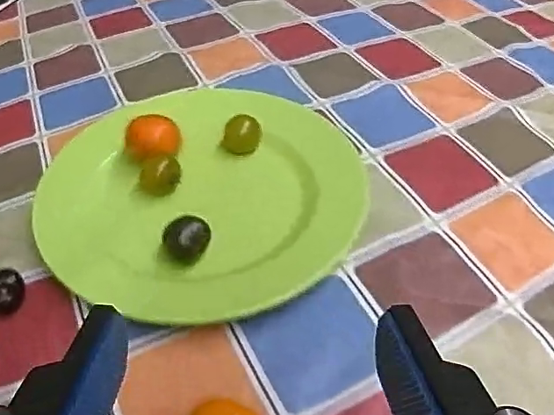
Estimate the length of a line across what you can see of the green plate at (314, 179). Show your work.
Real size: about 21.8 cm
Opposite edges: (32, 207), (369, 207)
Size in the image = 369 - 32 = 337 px
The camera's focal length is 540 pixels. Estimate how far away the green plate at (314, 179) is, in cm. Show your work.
Depth = focal length * real size / size in the image = 540 * 21.8 / 337 = 34.9 cm
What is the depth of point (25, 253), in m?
0.334
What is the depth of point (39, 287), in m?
0.312
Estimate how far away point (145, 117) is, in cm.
38.1
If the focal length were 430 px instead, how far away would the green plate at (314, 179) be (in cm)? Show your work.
Depth = focal length * real size / size in the image = 430 * 21.8 / 337 = 27.8 cm
